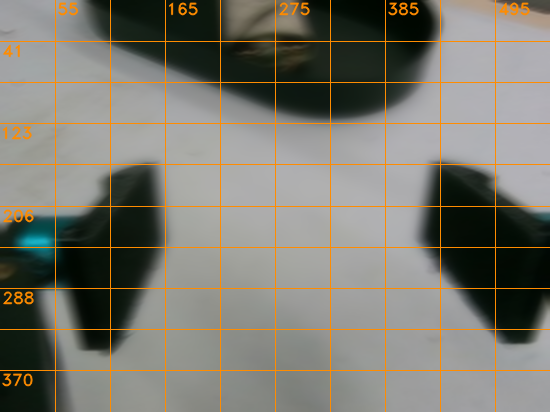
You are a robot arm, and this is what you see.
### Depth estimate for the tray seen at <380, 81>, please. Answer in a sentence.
The distance between the lens and the tray seen at <380, 81> is 22.7 centimeters.

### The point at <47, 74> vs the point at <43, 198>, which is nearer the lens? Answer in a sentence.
Between the point at <47, 74> and the point at <43, 198>, the one that comes first in depth is the point at <43, 198>.

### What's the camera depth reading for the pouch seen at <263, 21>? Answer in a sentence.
From the lens, the pouch seen at <263, 21> is about 25.7 centimeters away.

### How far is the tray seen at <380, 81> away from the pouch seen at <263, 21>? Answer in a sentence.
Going straight from the tray seen at <380, 81> to the pouch seen at <263, 21> covers 9.4 centimeters.

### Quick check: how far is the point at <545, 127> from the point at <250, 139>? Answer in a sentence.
Going straight from the point at <545, 127> to the point at <250, 139> covers 19.0 centimeters.

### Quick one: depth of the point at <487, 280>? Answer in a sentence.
The point at <487, 280> sits 8.7 centimeters from the camera.

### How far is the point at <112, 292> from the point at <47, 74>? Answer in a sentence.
The distance separating the point at <112, 292> and the point at <47, 74> is roughly 26.1 centimeters.

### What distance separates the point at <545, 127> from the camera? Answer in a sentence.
Relative to the camera, the point at <545, 127> sits at a depth of 24.4 centimeters.

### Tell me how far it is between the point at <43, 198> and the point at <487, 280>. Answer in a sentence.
Measured point to point, the point at <43, 198> and the point at <487, 280> are 21.1 centimeters apart.

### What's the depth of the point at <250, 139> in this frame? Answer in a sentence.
The estimated depth of the point at <250, 139> from the camera is 23.2 centimeters.

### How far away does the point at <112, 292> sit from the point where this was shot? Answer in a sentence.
The depth of the point at <112, 292> is 7.7 centimeters.

